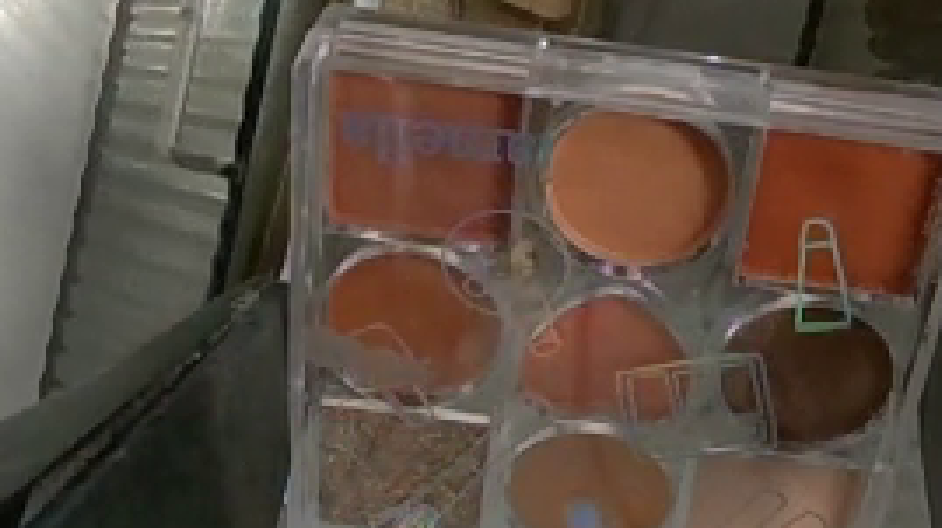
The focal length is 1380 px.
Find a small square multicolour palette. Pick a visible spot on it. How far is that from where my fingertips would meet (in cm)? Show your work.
Where the fingertips would meet: at (608, 313), depth: about 14.9 cm
Small square multicolour palette: at (621, 295), depth: about 13.8 cm
Forward = object depth - fingertip depth = 13.8 - 14.9 = -1.1 cm
Right of the fingertips: about 0.2 cm
Down from the fingertips: about -0.3 cm
Distance = sqrt(forward^2 + right^2 + down^2) = sqrt((-1.1)^2 + 0.2^2 + (-0.3)^2) = 1.2 cm
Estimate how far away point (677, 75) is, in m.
0.132
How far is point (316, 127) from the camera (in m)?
0.132
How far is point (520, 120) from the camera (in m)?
0.131
